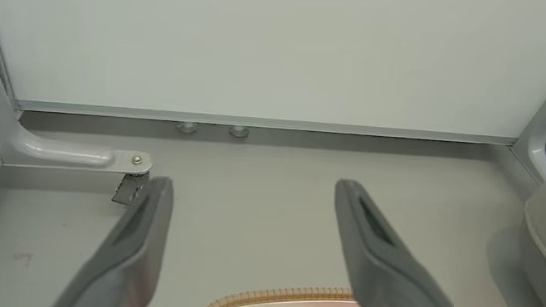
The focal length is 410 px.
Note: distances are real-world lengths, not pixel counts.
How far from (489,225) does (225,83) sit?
536 millimetres

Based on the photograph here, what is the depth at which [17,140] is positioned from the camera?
52.8cm

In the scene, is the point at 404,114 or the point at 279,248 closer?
the point at 279,248

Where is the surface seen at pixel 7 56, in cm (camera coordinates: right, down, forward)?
(-40.0, -14.8, 58.5)

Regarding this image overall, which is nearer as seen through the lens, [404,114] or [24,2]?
[24,2]

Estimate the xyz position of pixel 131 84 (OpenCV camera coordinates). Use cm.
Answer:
(-22.7, -11.3, 64.6)

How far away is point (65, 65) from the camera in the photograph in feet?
2.000

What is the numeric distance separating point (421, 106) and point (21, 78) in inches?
26.86

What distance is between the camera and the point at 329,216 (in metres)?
0.694

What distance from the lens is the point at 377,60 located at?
0.680m

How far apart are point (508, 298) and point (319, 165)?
37.2 centimetres

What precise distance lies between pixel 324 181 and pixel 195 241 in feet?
0.897

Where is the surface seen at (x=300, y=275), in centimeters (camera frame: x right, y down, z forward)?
(4.2, 18.0, 59.6)

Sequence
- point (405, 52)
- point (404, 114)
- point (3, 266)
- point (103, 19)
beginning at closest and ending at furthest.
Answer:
point (3, 266)
point (103, 19)
point (405, 52)
point (404, 114)

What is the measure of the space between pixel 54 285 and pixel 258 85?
42.9cm

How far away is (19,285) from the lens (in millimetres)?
499

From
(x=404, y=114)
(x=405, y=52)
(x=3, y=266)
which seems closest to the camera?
(x=3, y=266)

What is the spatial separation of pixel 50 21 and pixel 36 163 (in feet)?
0.669

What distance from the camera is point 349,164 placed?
0.806 metres

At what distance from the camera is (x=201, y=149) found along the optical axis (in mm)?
758

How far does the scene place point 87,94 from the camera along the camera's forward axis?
2.124 ft

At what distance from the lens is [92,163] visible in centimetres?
57.3

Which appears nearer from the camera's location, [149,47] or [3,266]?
[3,266]
